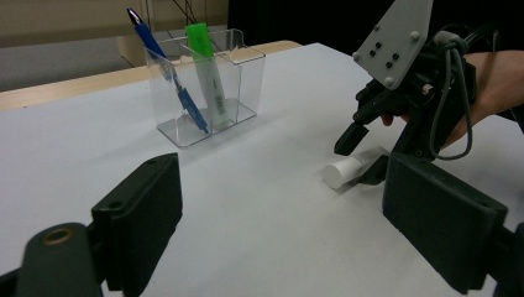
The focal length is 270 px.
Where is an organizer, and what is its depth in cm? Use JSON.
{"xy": [172, 120], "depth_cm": 29.0}
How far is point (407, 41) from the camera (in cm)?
20.6
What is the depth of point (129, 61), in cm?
195.5
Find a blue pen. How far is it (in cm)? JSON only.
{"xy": [141, 27], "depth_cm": 25.6}
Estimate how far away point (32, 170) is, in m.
0.255
